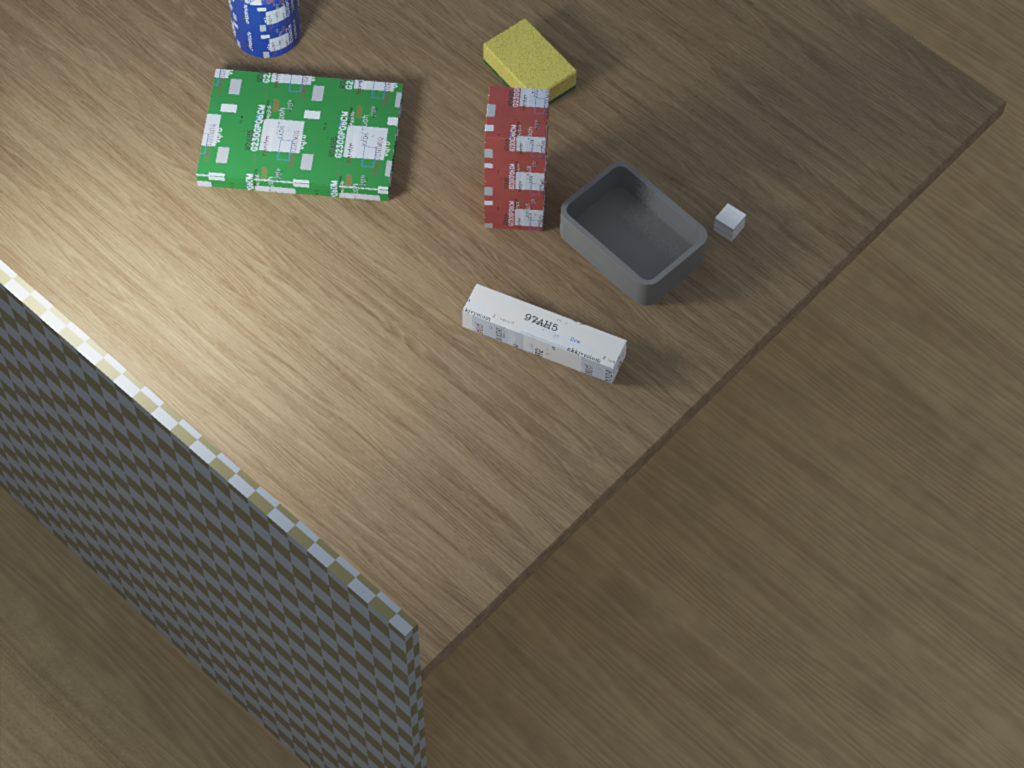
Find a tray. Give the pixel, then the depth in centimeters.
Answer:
(633, 233), 306.8 centimeters

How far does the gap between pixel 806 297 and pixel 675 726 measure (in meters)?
0.704

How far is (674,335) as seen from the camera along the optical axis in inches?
118.04

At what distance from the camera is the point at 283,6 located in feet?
10.233

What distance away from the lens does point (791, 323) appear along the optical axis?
3.725m

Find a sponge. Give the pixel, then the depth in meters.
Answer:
[529, 61], 3.157 meters

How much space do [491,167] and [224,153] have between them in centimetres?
36.8

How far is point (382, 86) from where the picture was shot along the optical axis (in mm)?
3151

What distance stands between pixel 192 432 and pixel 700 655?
3.300 ft

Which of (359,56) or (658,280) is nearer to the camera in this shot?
(658,280)

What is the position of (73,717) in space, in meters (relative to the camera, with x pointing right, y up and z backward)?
(-0.609, -0.463, -3.399)

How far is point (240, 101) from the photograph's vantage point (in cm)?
313.7

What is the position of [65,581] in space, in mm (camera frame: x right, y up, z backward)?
(-638, -282, -3502)

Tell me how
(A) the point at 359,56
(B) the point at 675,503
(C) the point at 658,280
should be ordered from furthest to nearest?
1. (B) the point at 675,503
2. (A) the point at 359,56
3. (C) the point at 658,280

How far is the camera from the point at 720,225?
305.5cm

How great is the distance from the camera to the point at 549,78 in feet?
10.315

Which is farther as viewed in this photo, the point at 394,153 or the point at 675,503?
the point at 675,503

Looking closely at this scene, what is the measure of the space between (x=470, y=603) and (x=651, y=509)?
792 mm

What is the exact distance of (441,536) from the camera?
2860 millimetres
